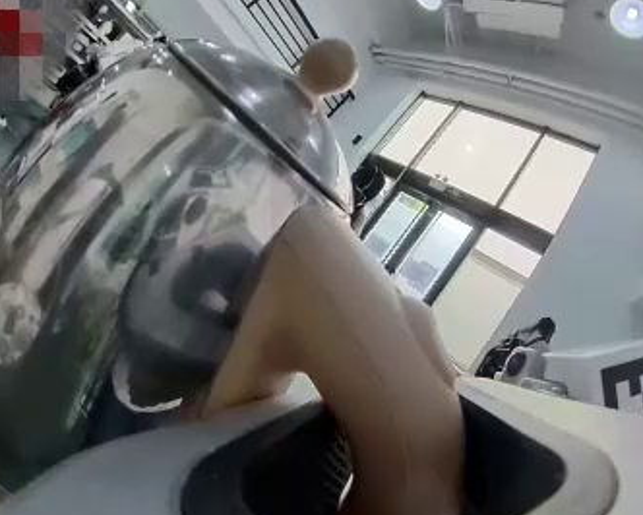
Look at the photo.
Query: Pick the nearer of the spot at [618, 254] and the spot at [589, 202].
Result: It looks like the spot at [618, 254] is nearer.
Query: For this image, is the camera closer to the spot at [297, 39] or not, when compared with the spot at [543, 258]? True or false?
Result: false
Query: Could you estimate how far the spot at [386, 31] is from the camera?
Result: 4.70 meters from the camera.
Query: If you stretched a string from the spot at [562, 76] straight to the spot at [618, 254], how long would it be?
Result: 2.82 meters or so.
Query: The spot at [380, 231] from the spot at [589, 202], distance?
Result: ~3.03 meters
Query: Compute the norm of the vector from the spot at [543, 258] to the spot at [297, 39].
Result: 5.05 meters or so.
